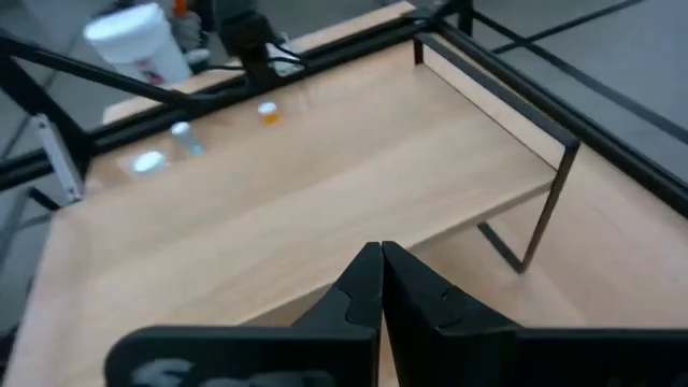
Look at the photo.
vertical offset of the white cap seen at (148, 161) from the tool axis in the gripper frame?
66 millimeters down
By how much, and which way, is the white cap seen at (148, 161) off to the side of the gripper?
273 millimeters left
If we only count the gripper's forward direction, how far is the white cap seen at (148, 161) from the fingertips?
352 millimeters
